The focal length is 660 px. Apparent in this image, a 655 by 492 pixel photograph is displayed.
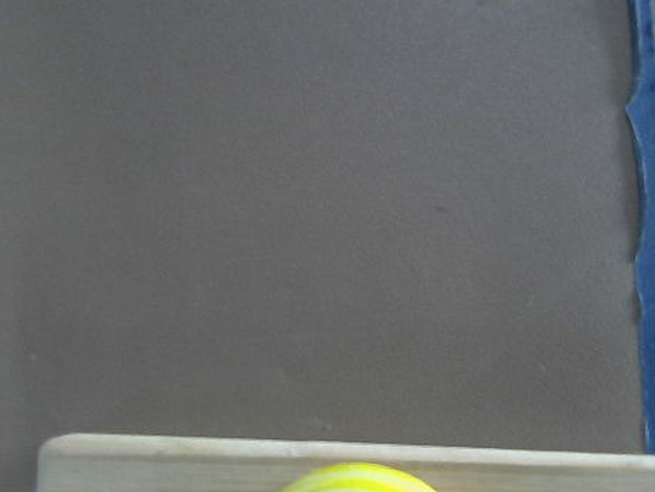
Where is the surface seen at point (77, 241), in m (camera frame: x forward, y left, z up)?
(0.190, 0.072, 0.001)

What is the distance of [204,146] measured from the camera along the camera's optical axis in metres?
0.192

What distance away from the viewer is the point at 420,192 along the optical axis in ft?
0.605

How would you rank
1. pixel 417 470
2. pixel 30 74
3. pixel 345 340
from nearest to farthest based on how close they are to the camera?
pixel 417 470 < pixel 345 340 < pixel 30 74

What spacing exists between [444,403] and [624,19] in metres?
0.120

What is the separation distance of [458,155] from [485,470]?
0.278 feet

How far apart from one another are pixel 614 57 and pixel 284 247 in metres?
0.108

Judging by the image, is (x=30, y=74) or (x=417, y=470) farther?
(x=30, y=74)

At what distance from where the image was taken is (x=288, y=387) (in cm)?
17.8

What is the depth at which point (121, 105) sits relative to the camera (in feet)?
0.646

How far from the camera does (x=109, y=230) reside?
19.0cm

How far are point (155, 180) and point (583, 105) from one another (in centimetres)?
12.4

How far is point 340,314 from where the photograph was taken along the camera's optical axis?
0.180 metres

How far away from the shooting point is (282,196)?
18.8 centimetres

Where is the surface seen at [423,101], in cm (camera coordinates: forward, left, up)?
(18.9, -2.7, 4.1)

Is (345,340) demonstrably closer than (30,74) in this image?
Yes

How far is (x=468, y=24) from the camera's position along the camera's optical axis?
0.192m

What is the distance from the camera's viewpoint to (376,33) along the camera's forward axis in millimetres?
194

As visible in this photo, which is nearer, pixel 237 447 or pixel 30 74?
pixel 237 447

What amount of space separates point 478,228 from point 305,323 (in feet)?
0.179

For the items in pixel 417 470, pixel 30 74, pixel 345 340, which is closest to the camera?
pixel 417 470

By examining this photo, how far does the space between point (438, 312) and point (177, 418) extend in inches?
3.03

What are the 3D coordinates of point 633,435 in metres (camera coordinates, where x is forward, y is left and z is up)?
(0.168, -0.079, -0.049)
